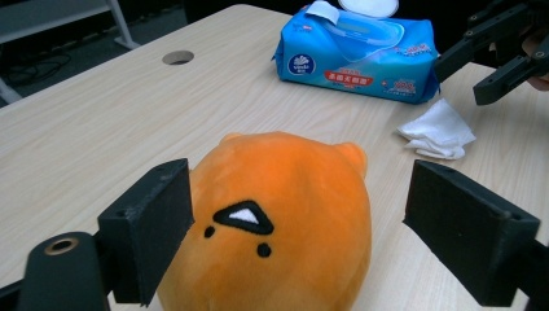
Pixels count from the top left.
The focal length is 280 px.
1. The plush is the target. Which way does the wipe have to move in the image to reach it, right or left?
Left
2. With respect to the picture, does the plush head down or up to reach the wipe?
Up
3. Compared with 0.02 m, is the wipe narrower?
No
